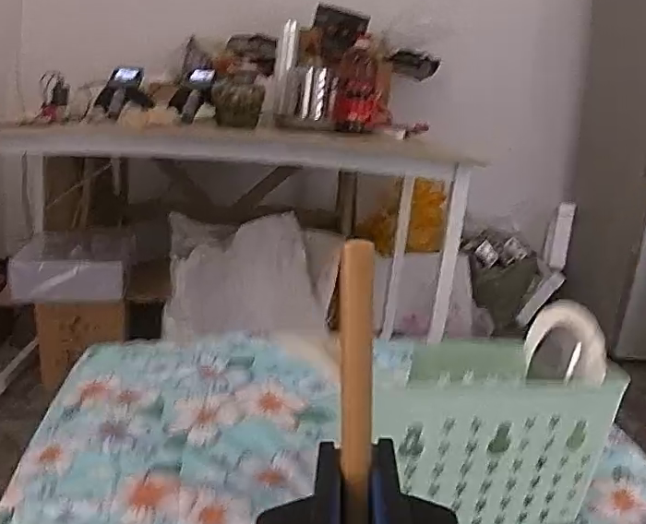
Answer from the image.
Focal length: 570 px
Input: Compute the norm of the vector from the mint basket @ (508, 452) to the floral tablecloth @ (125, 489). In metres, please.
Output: 0.266 m.
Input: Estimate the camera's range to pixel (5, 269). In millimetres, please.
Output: 1847 mm.
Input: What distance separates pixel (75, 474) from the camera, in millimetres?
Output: 384 mm.
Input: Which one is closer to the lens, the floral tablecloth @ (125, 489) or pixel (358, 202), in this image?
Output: The floral tablecloth @ (125, 489).
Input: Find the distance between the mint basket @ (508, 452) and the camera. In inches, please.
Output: 12.9 in.
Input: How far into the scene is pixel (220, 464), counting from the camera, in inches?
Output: 15.9 in.
